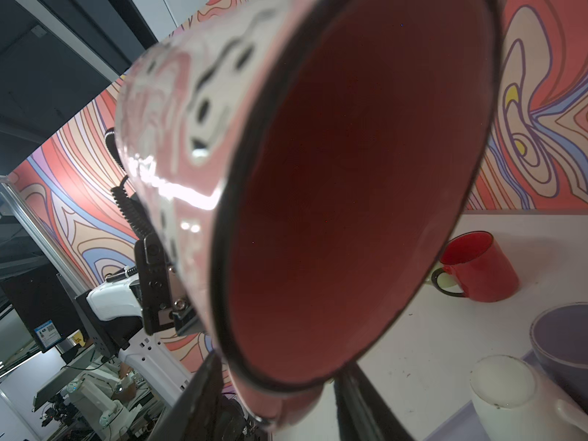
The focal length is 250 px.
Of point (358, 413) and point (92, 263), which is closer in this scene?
point (358, 413)

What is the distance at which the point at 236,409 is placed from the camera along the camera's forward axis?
464 mm

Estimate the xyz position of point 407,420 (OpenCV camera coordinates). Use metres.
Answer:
(0.164, 0.274, 0.378)

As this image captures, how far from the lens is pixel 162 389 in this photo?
1.376 ft

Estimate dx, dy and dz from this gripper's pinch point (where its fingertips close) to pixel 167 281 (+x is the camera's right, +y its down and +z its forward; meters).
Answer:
(-0.084, -0.008, 0.080)

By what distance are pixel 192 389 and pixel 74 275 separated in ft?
2.950

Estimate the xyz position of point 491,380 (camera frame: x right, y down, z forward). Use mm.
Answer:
(185, 141, 250)

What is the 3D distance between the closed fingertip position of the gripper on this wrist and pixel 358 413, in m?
0.037

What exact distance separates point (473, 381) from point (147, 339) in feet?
1.608

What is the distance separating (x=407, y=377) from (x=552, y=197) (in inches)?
18.09

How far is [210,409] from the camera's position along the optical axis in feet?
0.239

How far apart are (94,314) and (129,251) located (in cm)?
38.2

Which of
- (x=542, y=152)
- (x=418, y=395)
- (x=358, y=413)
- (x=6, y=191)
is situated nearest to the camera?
(x=358, y=413)

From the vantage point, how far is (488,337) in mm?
404

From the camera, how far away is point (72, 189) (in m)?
0.699

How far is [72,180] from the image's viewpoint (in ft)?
2.291

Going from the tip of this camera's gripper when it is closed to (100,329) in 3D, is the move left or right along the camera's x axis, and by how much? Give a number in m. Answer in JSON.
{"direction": "left", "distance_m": 0.325}

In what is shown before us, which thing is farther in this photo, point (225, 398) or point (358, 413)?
point (225, 398)

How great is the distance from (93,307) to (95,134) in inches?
22.45

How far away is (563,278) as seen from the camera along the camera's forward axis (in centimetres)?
41.1

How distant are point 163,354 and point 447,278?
1.789 feet

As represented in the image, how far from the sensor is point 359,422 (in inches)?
2.67

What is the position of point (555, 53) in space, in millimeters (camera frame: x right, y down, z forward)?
(398, -241, 417)

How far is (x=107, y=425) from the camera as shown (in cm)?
104.5

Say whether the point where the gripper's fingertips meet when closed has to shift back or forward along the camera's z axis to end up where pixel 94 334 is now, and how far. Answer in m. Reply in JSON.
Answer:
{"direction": "forward", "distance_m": 0.302}

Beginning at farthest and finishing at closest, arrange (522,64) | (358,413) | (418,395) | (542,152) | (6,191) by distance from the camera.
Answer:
(6,191)
(542,152)
(522,64)
(418,395)
(358,413)

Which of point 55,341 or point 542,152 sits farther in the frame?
point 55,341
